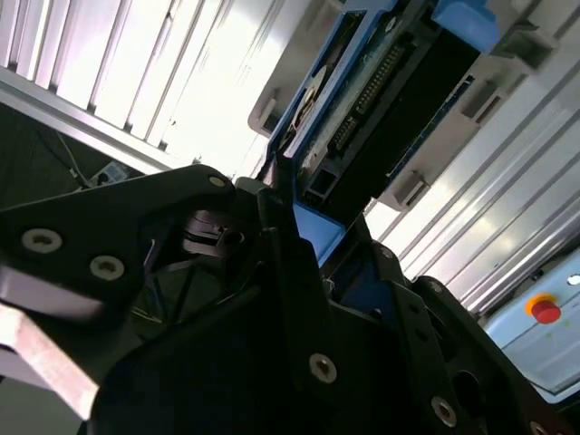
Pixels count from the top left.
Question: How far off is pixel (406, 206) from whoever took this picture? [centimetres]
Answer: 39.3 centimetres

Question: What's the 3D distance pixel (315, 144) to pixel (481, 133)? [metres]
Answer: 0.323 metres

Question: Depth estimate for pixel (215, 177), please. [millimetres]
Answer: 110 millimetres

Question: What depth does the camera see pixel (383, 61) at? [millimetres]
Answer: 111 millimetres

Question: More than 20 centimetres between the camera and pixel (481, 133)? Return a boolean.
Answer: True

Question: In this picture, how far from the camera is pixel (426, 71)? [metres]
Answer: 0.106 metres

